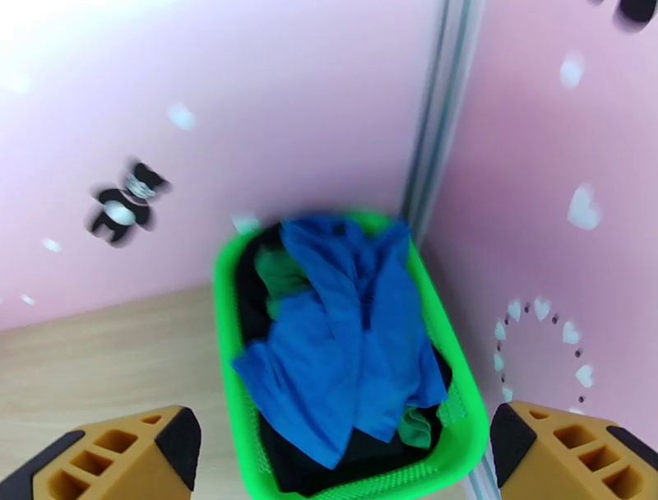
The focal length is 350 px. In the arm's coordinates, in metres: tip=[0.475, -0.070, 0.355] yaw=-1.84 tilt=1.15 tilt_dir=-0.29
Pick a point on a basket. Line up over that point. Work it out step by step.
Basket: pixel (224, 330)
Where the gripper would land: (330, 472)
Error right in the image ~ -0.123 m
Error up in the image ~ 0.152 m
Image right, in the arm's axes = (cos(yaw), sin(yaw)) = (cos(-1.84), sin(-1.84)) = (-0.266, -0.964)
Image up, in the arm's axes = (-sin(yaw), cos(yaw)) = (0.964, -0.266)
Move = error right * image right + error up * image up = -0.123 * (-0.266, -0.964) + 0.152 * (0.964, -0.266) = (0.179, 0.078) m
New position = tip + move = (0.475, -0.070) + (0.179, 0.078) = (0.654, 0.008) m
Distance to move = sqrt(0.179**2 + 0.078**2) = 0.195 m
Lined up before moving (within 0.02 m)? 0.195 >= 0.02, so no
